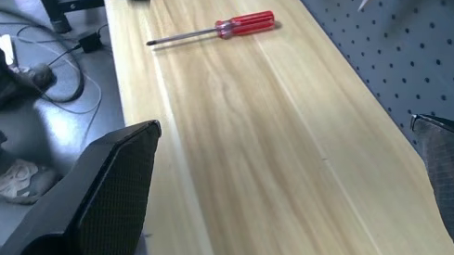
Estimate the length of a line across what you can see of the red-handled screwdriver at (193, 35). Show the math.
Actual size ≈ 17.1 cm
Edges: (150, 45), (274, 18)
Apparent size = √((274 − 150)² + (45 − 18)²) = 127 px
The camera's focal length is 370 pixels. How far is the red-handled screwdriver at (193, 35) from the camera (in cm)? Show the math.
Distance from the camera = focal length × actual size ÷ apparent size = 370 × 17.1 ÷ 127 = 49.8 cm
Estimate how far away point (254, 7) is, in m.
0.533
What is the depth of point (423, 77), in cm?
35.6
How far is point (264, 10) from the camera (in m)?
0.528
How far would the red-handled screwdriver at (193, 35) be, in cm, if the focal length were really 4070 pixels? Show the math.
Distance from the camera = focal length × actual size ÷ apparent size = 4070 × 17.1 ÷ 127 = 548.0 cm
